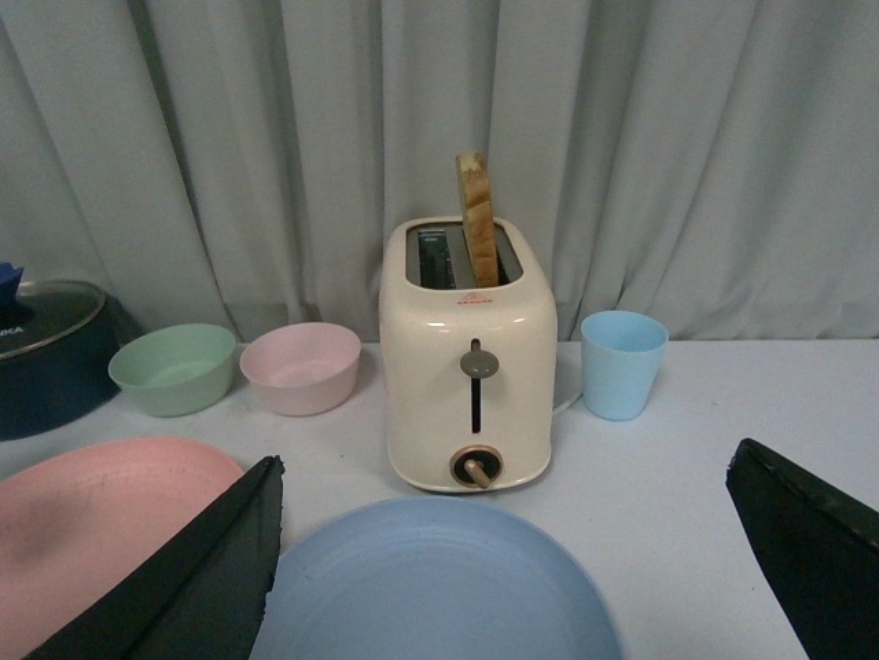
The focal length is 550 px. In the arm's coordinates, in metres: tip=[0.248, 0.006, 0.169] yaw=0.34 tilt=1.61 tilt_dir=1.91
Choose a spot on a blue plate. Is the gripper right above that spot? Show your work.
Blue plate: pixel (433, 585)
Going straight down, the gripper lands: below the image
Offset right in the image ~ -0.021 m
Offset up in the image ~ 0.162 m
Image right, in the arm's axes = (cos(yaw), sin(yaw)) = (cos(0.34), sin(0.34)) = (0.943, 0.333)
Image up, in the arm's axes = (-sin(yaw), cos(yaw)) = (-0.333, 0.943)
Move = offset right * image right + offset up * image up = -0.021 * (0.943, 0.333) + 0.162 * (-0.333, 0.943) = (-0.074, 0.146) m
Goal = tip + move = (0.248, 0.006) + (-0.074, 0.146) = (0.174, 0.152) m
Distance to move = sqrt((-0.074)**2 + 0.146**2) = 0.164 m
Lined up (within 0.02 m)? 0.164 >= 0.02, so no
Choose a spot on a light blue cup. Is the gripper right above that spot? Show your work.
Light blue cup: pixel (621, 363)
Going straight down, the gripper lands: below the image
Offset right in the image ~ 0.139 m
Offset up in the image ~ 0.325 m
Image right, in the arm's axes = (cos(yaw), sin(yaw)) = (cos(0.34), sin(0.34)) = (0.943, 0.333)
Image up, in the arm's axes = (-sin(yaw), cos(yaw)) = (-0.333, 0.943)
Move = offset right * image right + offset up * image up = 0.139 * (0.943, 0.333) + 0.325 * (-0.333, 0.943) = (0.023, 0.353) m
Goal = tip + move = (0.248, 0.006) + (0.023, 0.353) = (0.271, 0.359) m
Distance to move = sqrt(0.023**2 + 0.353**2) = 0.354 m
Lined up (within 0.02 m)? 0.354 >= 0.02, so no
